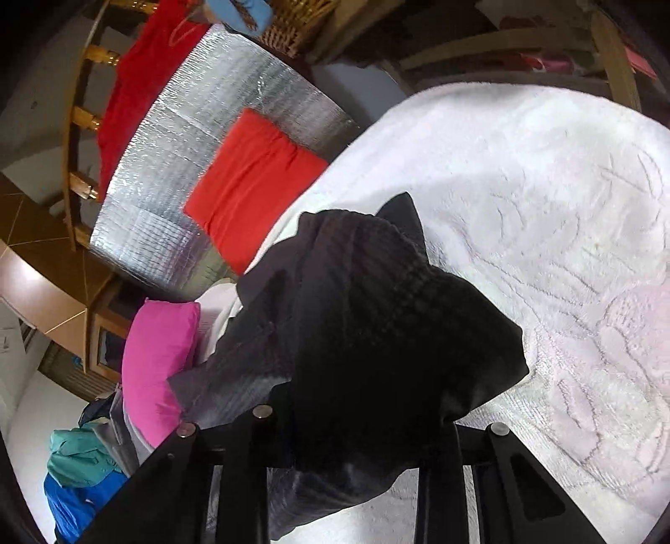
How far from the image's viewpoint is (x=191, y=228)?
81.8cm

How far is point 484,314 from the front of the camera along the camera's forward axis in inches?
3.59

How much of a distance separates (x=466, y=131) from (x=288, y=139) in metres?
0.559

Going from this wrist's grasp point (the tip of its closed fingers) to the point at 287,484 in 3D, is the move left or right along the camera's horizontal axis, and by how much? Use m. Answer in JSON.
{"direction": "left", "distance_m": 0.022}

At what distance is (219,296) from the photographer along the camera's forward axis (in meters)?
0.587

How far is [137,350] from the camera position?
481mm

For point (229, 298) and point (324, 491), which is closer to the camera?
point (324, 491)

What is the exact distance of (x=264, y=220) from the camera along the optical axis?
2.061ft

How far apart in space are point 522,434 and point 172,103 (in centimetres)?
102.7

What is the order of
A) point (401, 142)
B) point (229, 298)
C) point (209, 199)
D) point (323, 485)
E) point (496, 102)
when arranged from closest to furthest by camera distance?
1. point (323, 485)
2. point (496, 102)
3. point (401, 142)
4. point (229, 298)
5. point (209, 199)

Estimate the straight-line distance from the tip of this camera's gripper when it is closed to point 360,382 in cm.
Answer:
3.8

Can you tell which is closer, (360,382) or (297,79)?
(360,382)

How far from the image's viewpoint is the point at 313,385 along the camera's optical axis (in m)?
0.098

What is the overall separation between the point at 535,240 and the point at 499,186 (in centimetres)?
6.8

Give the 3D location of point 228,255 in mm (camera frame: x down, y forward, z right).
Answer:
(-114, 689, -320)

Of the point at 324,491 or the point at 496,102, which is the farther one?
the point at 496,102

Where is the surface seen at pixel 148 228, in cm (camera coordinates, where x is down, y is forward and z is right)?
(-24.7, 74.9, -71.6)

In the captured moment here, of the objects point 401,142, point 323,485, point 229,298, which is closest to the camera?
point 323,485

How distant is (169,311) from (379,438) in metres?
0.561

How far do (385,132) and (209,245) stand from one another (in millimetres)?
763

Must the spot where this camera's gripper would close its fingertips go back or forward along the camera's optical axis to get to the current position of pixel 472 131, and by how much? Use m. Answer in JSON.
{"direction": "forward", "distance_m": 0.096}

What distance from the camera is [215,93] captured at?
0.558 m

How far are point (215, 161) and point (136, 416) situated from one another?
0.792 meters

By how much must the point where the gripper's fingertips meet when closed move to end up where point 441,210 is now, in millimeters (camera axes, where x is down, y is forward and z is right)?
(-114, 86, 93)

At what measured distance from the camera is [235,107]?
0.613m

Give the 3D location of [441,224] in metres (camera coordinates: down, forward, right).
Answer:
(-0.062, 0.208, 0.090)

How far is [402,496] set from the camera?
115 mm
